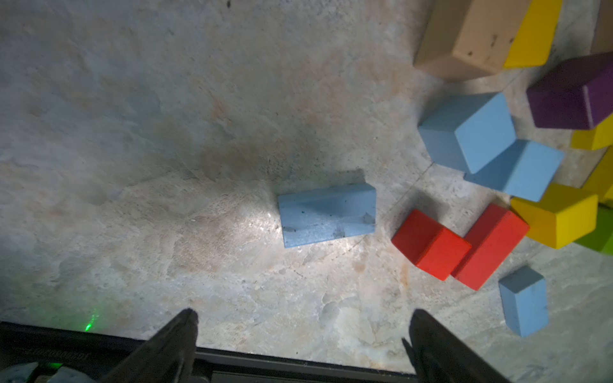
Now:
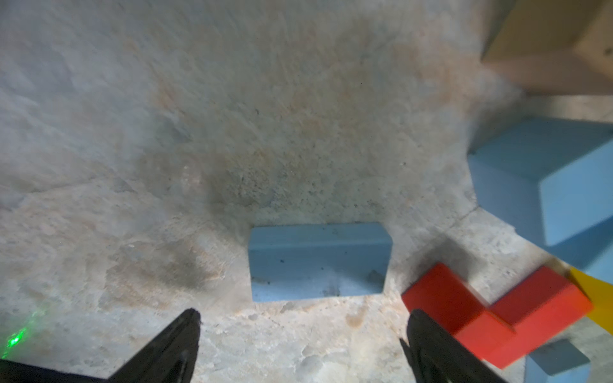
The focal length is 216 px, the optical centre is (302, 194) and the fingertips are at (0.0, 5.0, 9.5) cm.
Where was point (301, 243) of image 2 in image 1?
[314, 197]
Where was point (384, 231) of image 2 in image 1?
[370, 185]
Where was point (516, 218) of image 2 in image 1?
[451, 160]
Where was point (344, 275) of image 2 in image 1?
[347, 219]
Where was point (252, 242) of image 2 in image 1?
[280, 203]
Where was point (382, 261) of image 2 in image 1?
[371, 204]
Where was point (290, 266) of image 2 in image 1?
[308, 215]
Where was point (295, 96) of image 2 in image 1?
[300, 101]
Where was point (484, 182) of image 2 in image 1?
[428, 141]
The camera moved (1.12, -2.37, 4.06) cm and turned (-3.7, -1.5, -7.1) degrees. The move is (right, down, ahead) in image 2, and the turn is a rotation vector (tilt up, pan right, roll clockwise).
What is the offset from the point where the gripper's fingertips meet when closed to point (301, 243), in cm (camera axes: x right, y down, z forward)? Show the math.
Same point in image 1: (314, 197)
Lens distortion: small
Without the rotation = (314, 197) rotated by (3.7, 1.5, 7.1) degrees = (320, 185)
Parallax in y = 185 - 243 = -58 px
Pixels from centre = 185 - 194 = -9 px
Depth = (focal length * move down - pixels from centre * move ahead) / parallax = (216 * (-2.37) - (-9) * 4.06) / (-58) = (-511.92 - (-36.54)) / (-58) = -475.38 / (-58) = 8.2 cm
Right of the camera ~ 0.0 cm
Down from the camera ~ 1.7 cm
From the fingertips = (right, down, depth) - fingertips = (0.0, 1.7, 8.2) - (0.0, 5.0, 9.5) = (0.0, -3.3, -1.3) cm
Between the fingers? no
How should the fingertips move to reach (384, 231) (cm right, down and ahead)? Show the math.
Same point in image 1: (370, 185)
Lens distortion: small
Without the rotation = (370, 185) rotated by (3.7, 1.5, 7.1) degrees = (378, 180)
Parallax in y = 180 - 231 = -51 px
Pixels from centre = 180 - 194 = -14 px
Depth = (focal length * move down - pixels from centre * move ahead) / parallax = (216 * (-2.37) - (-14) * 4.06) / (-51) = (-511.92 - (-56.84)) / (-51) = -455.08 / (-51) = 8.9 cm
Right of the camera = (x - centre x) * depth / focal length = (384 - 302) * 8.9 / 216 = 3.4 cm
Down from the camera = (y - centre y) * depth / focal length = (231 - 194) * 8.9 / 216 = 1.5 cm
From the fingertips = (right, down, depth) - fingertips = (3.4, 1.5, 8.9) - (0.0, 5.0, 9.5) = (3.4, -3.5, -0.6) cm
Between the fingers? no
